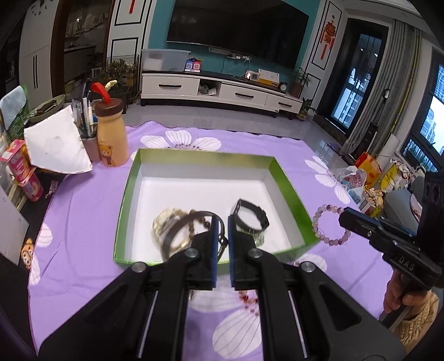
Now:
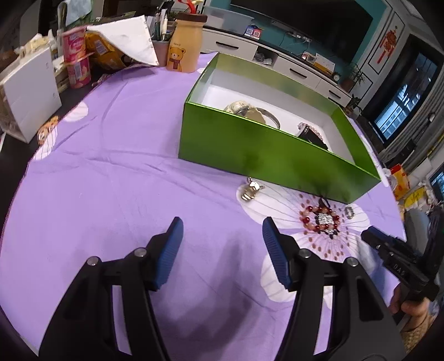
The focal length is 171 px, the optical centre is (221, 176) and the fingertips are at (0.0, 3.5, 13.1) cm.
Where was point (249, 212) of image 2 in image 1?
[194, 306]
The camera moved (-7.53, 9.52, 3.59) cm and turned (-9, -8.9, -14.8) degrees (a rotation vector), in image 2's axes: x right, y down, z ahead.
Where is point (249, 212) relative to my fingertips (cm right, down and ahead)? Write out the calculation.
Same point in image 1: (194, 306)
Lens distortion: too large to triangulate
Estimated depth ≈ 17.2 cm
Right of the camera = (x - centre x) * depth / focal length = (249 - 221) * 17.2 / 171 = 2.8 cm
Down from the camera = (y - centre y) * depth / focal length = (212 - 176) * 17.2 / 171 = 3.6 cm
Offset = (right, down, depth) - fingertips = (2.8, 3.6, 17.2) - (0.0, 3.5, 13.1) = (2.8, 0.1, 4.1) cm
If I closed now, would that point be between the fingertips? no
